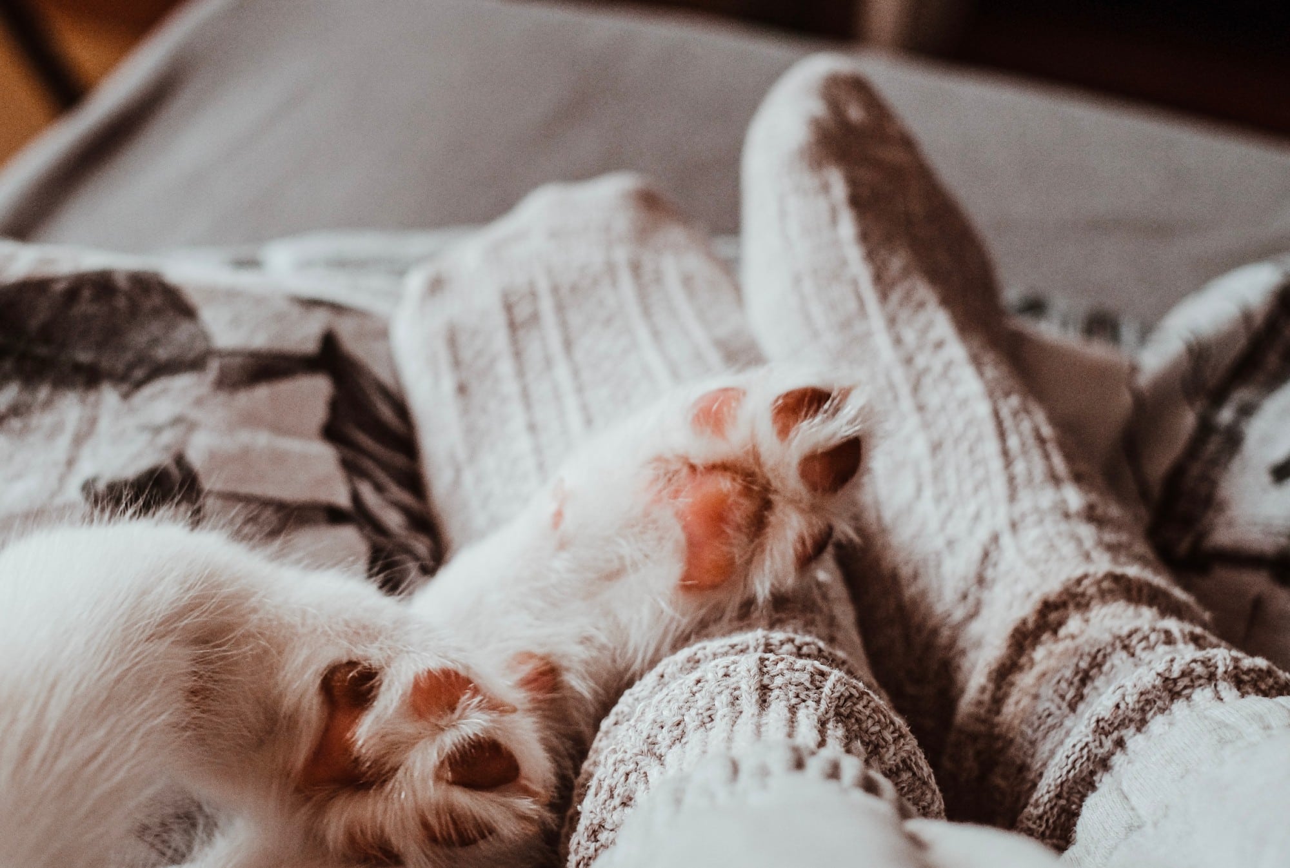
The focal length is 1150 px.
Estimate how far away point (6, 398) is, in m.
0.26
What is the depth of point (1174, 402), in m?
0.41
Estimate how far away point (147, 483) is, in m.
0.25
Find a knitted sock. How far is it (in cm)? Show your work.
Position in the image: (553, 339)
Endpoints: (422, 450), (687, 226)
Apparent size = sqrt((687 - 422)**2 + (450 - 226)**2) = 347 px
True size ~ 11.0 cm
Distance from the camera = focal length * true size / apparent size = 1150 * 11.0 / 347 = 36.5 cm
